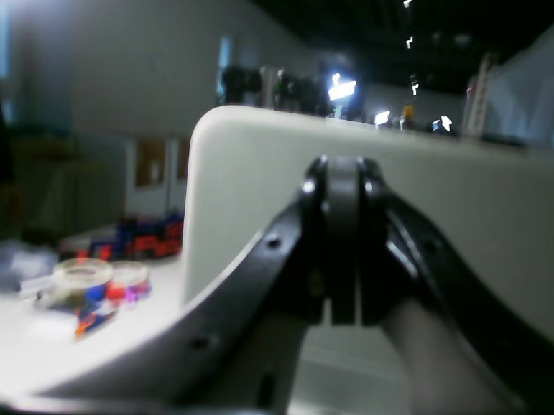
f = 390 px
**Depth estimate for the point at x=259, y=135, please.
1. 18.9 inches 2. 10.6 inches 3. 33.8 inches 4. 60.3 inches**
1. 18.9 inches

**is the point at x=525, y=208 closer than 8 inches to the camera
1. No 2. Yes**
1. No

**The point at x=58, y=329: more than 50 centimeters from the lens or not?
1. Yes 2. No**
1. Yes

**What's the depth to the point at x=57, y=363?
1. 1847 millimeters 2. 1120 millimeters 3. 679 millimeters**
3. 679 millimeters

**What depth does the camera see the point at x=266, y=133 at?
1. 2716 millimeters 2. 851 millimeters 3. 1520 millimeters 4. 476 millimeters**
4. 476 millimeters

